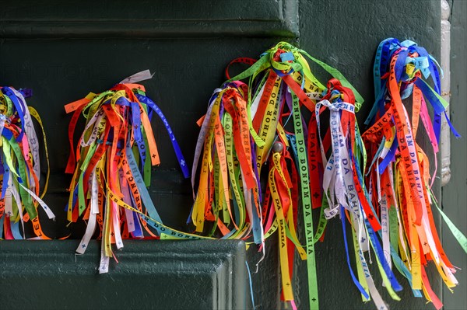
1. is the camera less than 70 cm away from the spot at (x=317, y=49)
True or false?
False.
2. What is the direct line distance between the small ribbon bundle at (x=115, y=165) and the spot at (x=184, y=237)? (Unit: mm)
Approximately 119 mm.
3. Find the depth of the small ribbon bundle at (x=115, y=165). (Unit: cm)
Approximately 112.0 cm.
